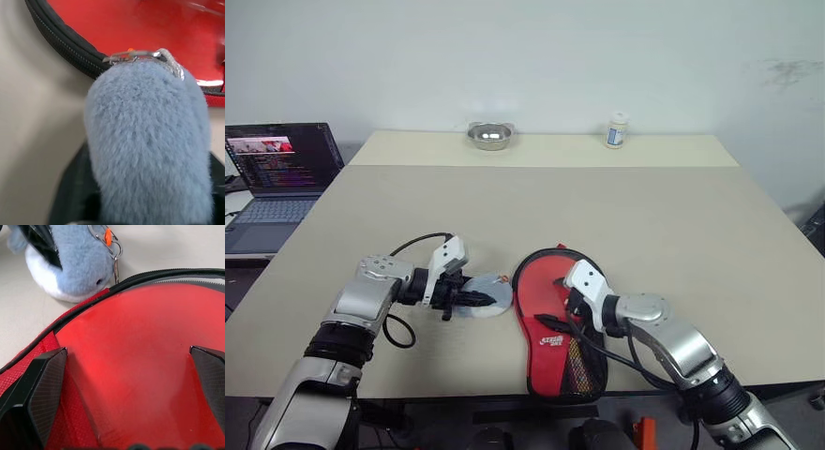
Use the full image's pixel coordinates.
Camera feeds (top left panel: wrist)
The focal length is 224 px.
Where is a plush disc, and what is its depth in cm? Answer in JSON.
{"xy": [148, 148], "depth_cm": 5.8}
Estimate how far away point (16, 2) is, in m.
0.142
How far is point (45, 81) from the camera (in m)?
0.124
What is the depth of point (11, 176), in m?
0.099
